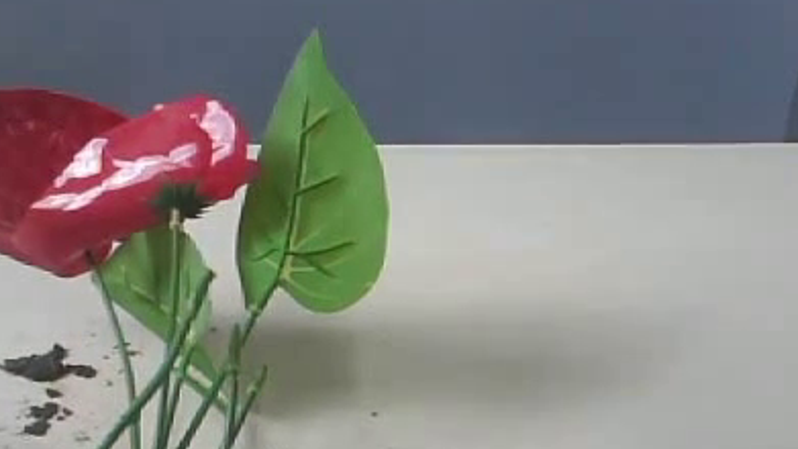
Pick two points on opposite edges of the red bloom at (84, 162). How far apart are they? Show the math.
Physical size ≈ 8.0 cm
Opposite edges: (76, 273), (89, 102)
Apparent size = √((89 − 76)² + (273 − 102)²) = 171 px
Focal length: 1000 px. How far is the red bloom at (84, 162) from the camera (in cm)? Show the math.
Depth = focal length × physical size / apparent size = 1000 × 8.0 / 171 = 46.8 cm
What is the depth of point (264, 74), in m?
0.95
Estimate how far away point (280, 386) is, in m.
0.47
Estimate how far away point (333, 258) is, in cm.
41.7
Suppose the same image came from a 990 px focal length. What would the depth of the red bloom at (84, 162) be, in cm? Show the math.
Depth = focal length × physical size / apparent size = 990 × 8.0 / 171 = 46.3 cm
